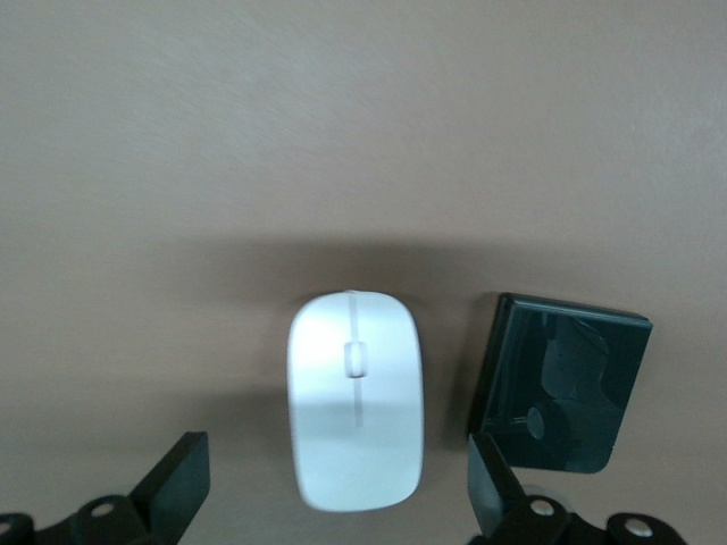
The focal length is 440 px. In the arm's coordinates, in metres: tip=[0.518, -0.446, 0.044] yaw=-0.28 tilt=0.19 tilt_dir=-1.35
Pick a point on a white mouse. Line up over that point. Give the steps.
White mouse: pixel (357, 397)
Going straight down, the gripper lands at: (336, 399)
Offset right in the picture ~ 0.009 m
Offset up in the picture ~ 0.001 m
Picture right, in the arm's axes = (cos(yaw), sin(yaw)) = (cos(-0.28), sin(-0.28)) = (0.961, -0.276)
Picture up, in the arm's axes = (-sin(yaw), cos(yaw)) = (0.276, 0.961)
Move = offset right * picture right + offset up * picture up = 0.009 * (0.961, -0.276) + 0.001 * (0.276, 0.961) = (0.009, -0.002) m
Goal = tip + move = (0.518, -0.446) + (0.009, -0.002) = (0.527, -0.448) m
Distance to move = sqrt(0.009**2 + (-0.002)**2) = 0.009 m
Already lined up (within 0.02 m)? 0.009 < 0.02, so yes
